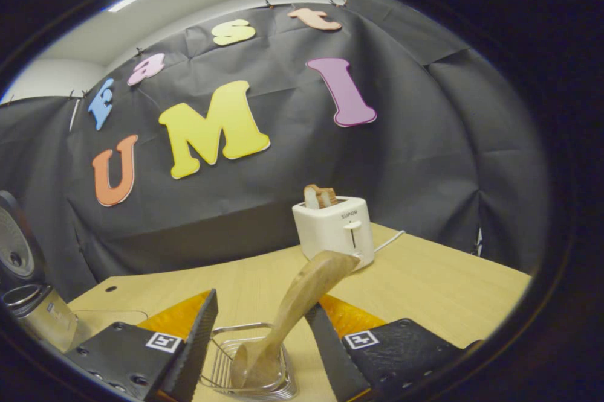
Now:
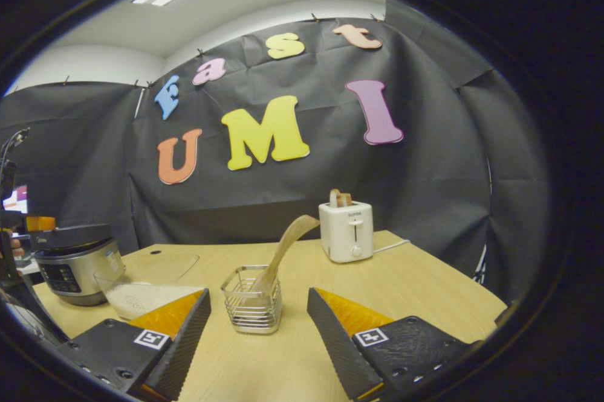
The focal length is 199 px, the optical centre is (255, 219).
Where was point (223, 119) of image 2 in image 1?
[161, 118]
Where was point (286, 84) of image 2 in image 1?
[234, 70]
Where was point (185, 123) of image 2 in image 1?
[119, 130]
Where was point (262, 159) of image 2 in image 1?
[211, 160]
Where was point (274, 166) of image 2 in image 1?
[228, 166]
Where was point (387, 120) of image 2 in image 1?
[358, 99]
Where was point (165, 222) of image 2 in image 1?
[114, 251]
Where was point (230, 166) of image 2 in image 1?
[174, 174]
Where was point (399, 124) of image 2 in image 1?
[370, 103]
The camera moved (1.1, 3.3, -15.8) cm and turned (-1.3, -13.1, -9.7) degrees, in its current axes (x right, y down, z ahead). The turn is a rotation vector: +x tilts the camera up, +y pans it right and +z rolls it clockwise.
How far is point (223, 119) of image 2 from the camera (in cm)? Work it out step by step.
Match in image 1: (161, 118)
Lens distortion: too large to triangulate
Depth ≈ 80.8 cm
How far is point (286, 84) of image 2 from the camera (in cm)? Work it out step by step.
Match in image 1: (234, 70)
Lens distortion: too large to triangulate
Depth ≈ 66.0 cm
